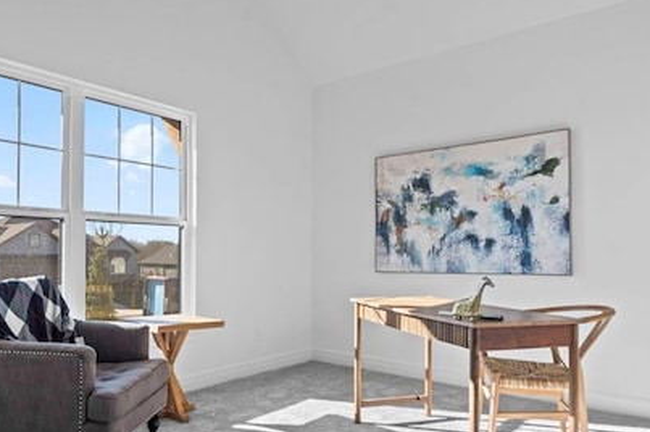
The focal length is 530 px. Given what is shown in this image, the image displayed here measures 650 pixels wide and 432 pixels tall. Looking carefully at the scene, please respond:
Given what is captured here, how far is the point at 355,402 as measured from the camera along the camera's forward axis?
3.20 meters

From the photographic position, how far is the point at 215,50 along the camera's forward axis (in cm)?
434

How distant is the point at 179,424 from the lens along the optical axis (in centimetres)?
310

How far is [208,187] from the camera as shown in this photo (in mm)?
4199

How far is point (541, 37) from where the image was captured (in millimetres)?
4043

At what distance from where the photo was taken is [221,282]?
425 cm

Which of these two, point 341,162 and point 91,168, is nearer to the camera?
point 91,168

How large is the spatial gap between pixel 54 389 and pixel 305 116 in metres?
3.60

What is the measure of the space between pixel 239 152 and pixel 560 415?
10.1ft

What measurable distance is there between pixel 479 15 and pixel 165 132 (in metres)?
2.54

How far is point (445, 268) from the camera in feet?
14.2

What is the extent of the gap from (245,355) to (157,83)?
229 cm

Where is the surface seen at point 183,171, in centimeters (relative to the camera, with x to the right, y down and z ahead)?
(-111, -34, 410)

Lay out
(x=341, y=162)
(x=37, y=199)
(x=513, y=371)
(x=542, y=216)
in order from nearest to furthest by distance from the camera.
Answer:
1. (x=513, y=371)
2. (x=37, y=199)
3. (x=542, y=216)
4. (x=341, y=162)

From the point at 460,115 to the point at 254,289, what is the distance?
2.23 metres

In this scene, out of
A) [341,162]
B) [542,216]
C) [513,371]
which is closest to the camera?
[513,371]

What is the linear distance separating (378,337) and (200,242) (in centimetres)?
180

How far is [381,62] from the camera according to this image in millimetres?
4806

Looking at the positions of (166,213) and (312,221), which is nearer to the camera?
(166,213)

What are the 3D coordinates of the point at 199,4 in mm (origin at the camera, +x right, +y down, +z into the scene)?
(-1003, -1669, 4224)

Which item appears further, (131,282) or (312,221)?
(312,221)

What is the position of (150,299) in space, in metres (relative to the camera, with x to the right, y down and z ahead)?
(-1.28, 0.61, 3.80)

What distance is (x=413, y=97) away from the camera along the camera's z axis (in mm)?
4644
